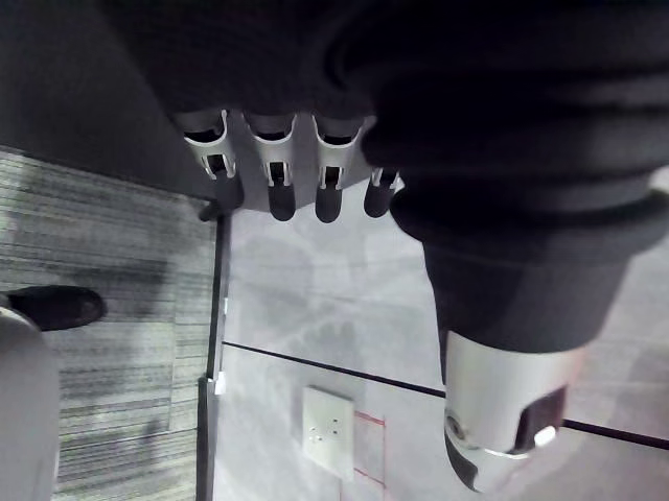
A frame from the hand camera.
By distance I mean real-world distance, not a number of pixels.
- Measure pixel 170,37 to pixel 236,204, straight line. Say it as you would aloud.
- One hundred fifteen millimetres.
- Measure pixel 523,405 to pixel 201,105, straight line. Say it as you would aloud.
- One hundred six millimetres.
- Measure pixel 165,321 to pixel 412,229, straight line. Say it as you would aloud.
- Six hundred fifty-four millimetres.
